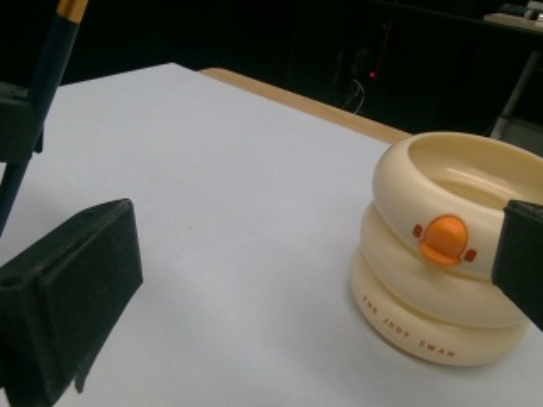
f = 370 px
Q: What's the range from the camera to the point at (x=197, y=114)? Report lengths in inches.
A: 17.6 inches
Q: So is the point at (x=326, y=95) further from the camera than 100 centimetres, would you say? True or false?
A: true
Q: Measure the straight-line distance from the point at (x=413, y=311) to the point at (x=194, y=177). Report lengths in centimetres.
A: 22.2 centimetres
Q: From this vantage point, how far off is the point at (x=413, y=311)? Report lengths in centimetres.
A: 18.4 centimetres
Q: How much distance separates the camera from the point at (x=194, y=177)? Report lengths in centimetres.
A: 33.6 centimetres
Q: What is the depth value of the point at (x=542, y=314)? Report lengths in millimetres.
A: 77 millimetres
